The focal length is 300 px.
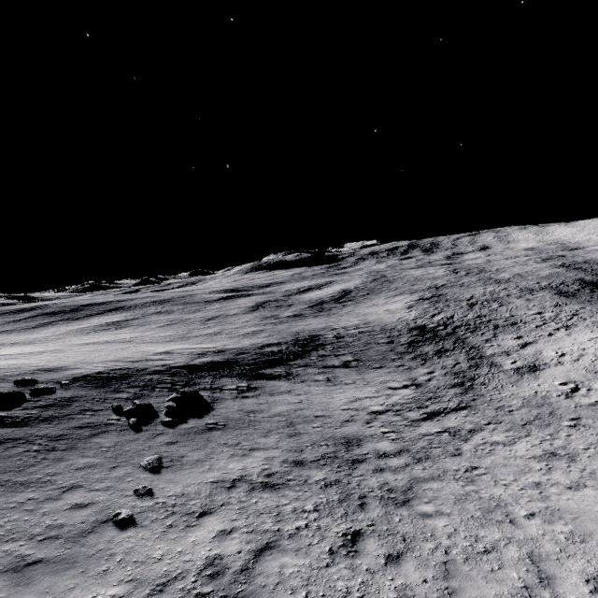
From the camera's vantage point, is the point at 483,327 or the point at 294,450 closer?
the point at 294,450

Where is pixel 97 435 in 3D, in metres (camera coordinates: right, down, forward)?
(-8.31, 5.65, 12.34)

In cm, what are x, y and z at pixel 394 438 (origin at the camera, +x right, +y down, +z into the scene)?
(445, 650, 1391)

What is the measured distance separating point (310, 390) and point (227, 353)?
11.8 meters

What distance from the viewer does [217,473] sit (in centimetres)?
1045

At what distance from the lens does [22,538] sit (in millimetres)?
6984

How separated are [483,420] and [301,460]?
10343 millimetres

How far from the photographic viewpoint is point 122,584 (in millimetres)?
6047

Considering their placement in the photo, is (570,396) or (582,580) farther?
(570,396)

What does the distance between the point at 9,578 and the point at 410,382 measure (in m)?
21.3

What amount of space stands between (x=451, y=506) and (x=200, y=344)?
29.6 metres

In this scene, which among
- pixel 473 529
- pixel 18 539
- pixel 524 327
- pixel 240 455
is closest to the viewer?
pixel 18 539

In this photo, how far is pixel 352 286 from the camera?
248 feet

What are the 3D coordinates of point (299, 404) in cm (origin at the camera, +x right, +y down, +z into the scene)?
(3, 633, 1800)

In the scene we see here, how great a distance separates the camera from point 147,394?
17.6 metres

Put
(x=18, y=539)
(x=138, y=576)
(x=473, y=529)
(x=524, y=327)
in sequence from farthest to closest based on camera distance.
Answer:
(x=524, y=327), (x=473, y=529), (x=18, y=539), (x=138, y=576)

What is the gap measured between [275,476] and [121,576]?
5170mm

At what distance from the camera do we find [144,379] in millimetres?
20109

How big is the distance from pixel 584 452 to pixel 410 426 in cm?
668

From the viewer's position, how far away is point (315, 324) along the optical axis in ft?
140

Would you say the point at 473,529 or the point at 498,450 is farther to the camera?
the point at 498,450

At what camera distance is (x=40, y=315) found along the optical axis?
79.2m

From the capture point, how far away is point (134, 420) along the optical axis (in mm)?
13852
